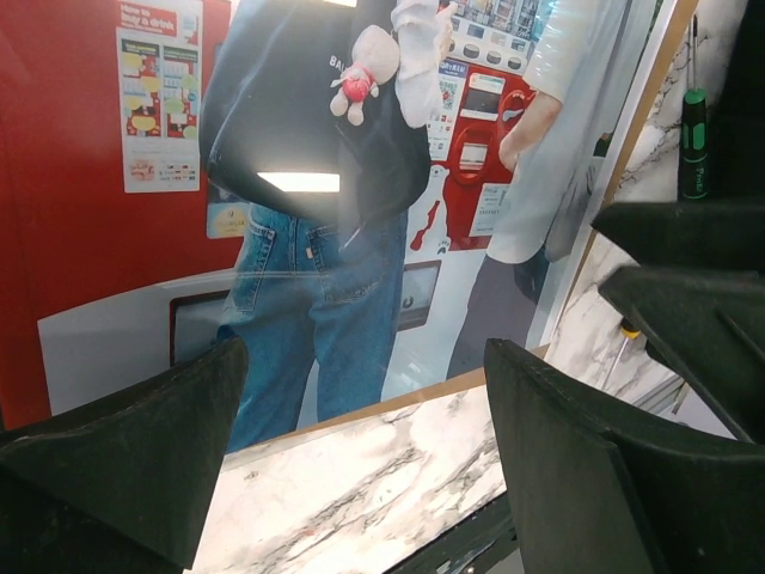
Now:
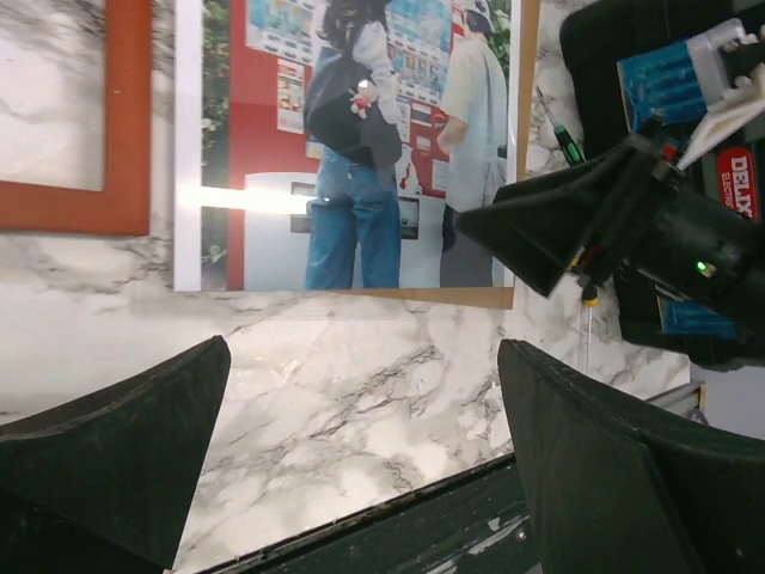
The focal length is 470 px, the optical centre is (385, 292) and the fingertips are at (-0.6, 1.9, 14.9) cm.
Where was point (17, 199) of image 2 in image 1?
out of view
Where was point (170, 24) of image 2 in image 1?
out of view
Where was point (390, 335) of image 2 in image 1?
[351, 461]
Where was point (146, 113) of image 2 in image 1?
out of view
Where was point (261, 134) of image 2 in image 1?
[78, 217]
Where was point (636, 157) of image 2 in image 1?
out of view
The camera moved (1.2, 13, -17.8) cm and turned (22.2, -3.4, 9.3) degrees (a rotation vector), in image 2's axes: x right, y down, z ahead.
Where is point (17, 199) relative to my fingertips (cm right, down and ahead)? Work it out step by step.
Match in image 1: out of view, so can't triangulate
Depth ~ 20.2 cm
Right of the camera ~ -16.1 cm
Down from the camera ~ -4.1 cm
From the fingertips = (right, down, depth) - fingertips = (-16.1, -4.1, 20.2) - (-0.6, 1.9, 14.9) = (-15.5, -6.0, 5.3) cm
Would the fingertips close on that exact spot? no
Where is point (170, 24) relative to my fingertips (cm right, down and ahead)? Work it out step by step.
Match in image 1: out of view, so can't triangulate
Depth ~ 25.1 cm
Right of the camera ~ -11.7 cm
Down from the camera ~ -14.5 cm
From the fingertips = (right, down, depth) - fingertips = (-11.7, -14.5, 25.1) - (-0.6, 1.9, 14.9) = (-11.1, -16.4, 10.2) cm
Would the fingertips close on that exact spot? no
